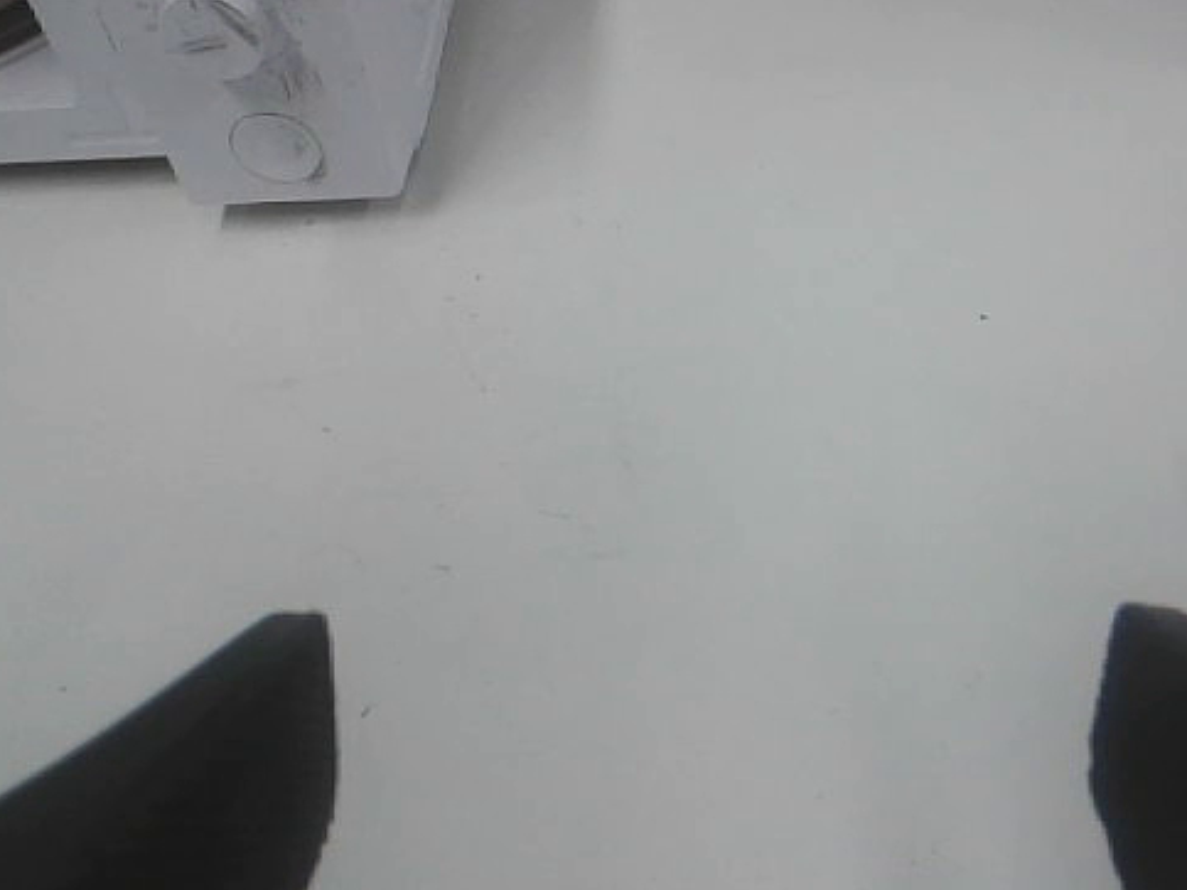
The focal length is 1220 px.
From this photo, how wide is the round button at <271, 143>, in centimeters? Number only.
3.6

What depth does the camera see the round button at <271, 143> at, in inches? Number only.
19.8

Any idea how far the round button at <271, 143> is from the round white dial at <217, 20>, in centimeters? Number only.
6.9

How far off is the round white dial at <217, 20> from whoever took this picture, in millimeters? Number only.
442

